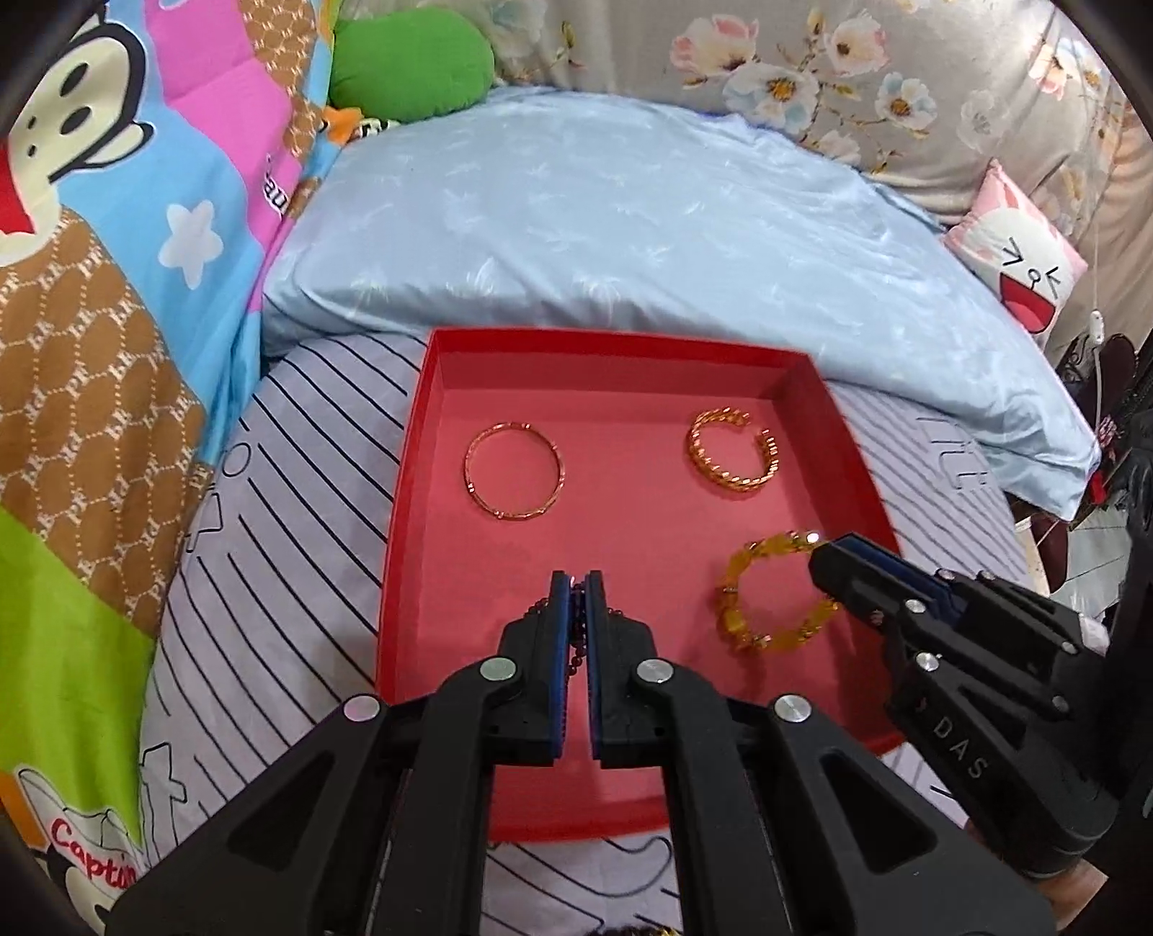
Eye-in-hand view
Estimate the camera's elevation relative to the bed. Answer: 20.2 centimetres
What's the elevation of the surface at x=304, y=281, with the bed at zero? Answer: 3.7 centimetres
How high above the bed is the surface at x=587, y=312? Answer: 2.4 centimetres
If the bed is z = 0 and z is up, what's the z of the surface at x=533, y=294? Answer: 3.2 centimetres
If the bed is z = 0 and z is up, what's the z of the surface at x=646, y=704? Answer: 12.3 centimetres
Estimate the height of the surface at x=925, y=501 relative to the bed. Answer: 0.0 centimetres
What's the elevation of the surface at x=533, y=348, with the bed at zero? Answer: 3.4 centimetres
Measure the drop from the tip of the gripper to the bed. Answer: 7.5 centimetres
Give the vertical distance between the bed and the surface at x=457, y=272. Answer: 3.7 centimetres
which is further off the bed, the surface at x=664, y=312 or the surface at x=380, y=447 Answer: the surface at x=664, y=312
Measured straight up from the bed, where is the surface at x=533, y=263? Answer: 3.9 centimetres
